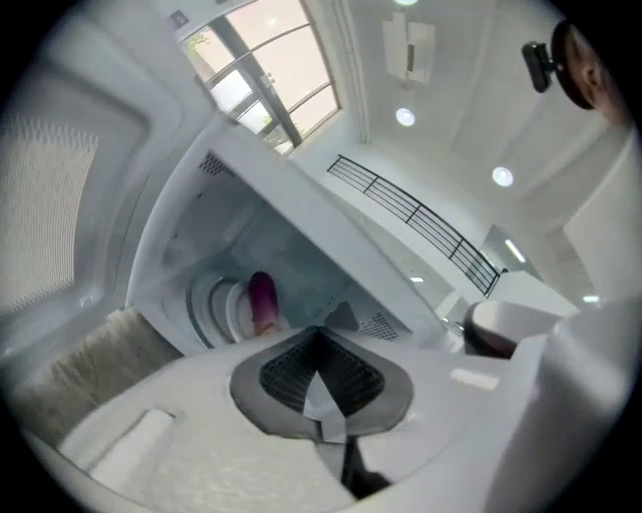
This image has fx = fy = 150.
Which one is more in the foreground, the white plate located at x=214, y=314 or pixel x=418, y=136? Going with the white plate located at x=214, y=314.
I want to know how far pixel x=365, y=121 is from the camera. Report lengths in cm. 361.9cm.
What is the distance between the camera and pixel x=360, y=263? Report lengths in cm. Close to 12.6cm.
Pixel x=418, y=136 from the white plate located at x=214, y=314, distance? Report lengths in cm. 551.6cm
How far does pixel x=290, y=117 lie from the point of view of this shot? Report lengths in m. I'd estimate 2.819m.
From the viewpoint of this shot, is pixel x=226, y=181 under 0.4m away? Yep.
